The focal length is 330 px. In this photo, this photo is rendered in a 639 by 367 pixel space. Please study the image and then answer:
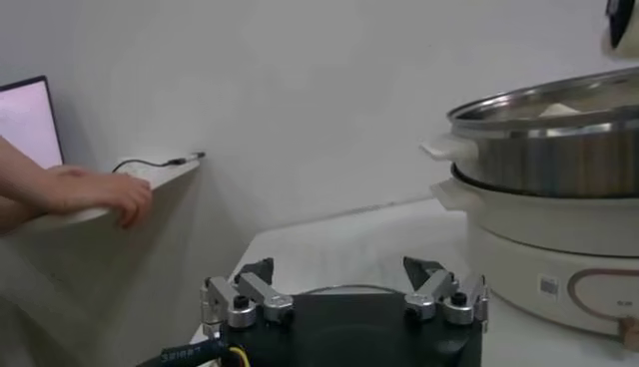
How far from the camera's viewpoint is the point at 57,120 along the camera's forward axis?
2.525ft

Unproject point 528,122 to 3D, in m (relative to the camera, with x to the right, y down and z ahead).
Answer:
(0.178, -0.055, 0.280)

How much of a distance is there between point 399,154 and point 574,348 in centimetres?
48.4

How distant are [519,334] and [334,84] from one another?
0.547 meters

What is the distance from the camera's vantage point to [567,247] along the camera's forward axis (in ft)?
0.960

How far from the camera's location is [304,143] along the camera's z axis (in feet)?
2.425

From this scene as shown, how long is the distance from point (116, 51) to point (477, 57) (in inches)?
30.35

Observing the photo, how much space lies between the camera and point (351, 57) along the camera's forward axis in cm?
68.0

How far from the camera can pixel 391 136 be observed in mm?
721

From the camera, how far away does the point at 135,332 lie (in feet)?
3.047

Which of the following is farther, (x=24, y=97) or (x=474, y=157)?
(x=24, y=97)

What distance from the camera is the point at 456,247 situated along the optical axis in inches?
20.81

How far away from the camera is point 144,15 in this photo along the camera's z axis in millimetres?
687

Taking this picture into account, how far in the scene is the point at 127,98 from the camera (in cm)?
74.0

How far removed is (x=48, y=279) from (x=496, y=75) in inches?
48.92

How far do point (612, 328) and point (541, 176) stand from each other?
0.152m

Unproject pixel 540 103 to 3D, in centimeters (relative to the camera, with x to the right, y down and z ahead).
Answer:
(31.1, -11.9, 46.4)

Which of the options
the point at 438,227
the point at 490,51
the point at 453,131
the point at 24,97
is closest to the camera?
the point at 453,131

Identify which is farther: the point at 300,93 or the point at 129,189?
the point at 300,93

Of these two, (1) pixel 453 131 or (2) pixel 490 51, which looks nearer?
(1) pixel 453 131

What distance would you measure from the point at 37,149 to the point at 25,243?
32.3cm

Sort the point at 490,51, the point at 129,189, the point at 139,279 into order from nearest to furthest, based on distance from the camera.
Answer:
the point at 129,189
the point at 490,51
the point at 139,279

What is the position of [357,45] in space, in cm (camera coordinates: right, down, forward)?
(7.3, -29.0, 67.3)
